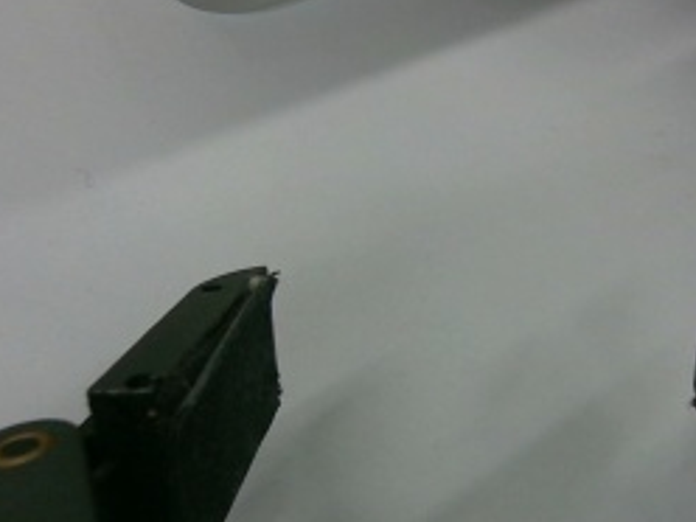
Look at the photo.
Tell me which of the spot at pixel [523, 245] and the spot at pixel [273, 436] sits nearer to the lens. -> The spot at pixel [273, 436].
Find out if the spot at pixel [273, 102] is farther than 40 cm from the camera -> No.
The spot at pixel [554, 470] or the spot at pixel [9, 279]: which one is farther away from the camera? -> The spot at pixel [9, 279].
